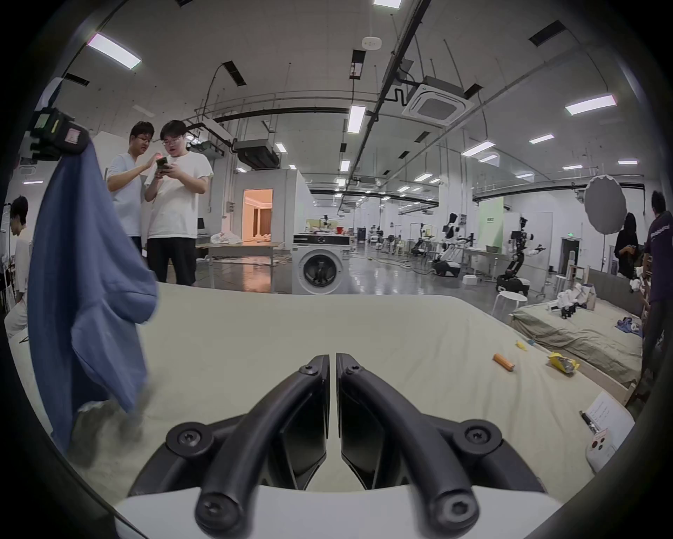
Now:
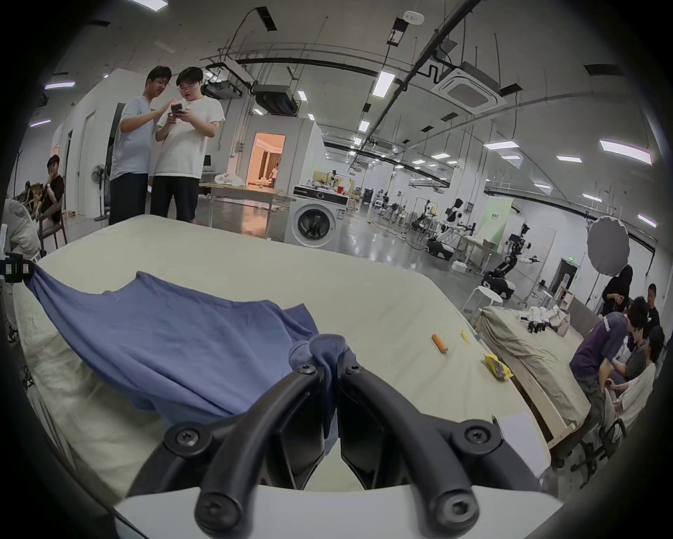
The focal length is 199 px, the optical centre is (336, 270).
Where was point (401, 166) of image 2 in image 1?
[387, 198]
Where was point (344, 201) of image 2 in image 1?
[346, 241]
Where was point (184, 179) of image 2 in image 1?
[179, 240]
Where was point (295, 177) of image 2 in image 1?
[289, 229]
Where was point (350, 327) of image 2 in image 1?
[410, 377]
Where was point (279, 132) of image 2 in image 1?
[265, 187]
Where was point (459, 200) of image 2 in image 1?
[452, 215]
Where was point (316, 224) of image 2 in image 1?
[321, 270]
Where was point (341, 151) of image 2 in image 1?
[327, 196]
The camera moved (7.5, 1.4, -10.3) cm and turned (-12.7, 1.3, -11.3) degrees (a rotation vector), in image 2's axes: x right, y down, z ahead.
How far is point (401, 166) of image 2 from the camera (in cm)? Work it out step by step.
Same point in image 1: (387, 198)
Lens distortion: too large to triangulate
Estimated depth ~ 669.8 cm
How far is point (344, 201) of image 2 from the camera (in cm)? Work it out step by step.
Same point in image 1: (346, 241)
Lens distortion: small
Without the rotation = (346, 241) rotated by (12.7, -1.3, 11.3) degrees = (352, 196)
Disparity in x = 352 - 344 = 8 px, too small to triangulate
Estimated depth ~ 196.6 cm
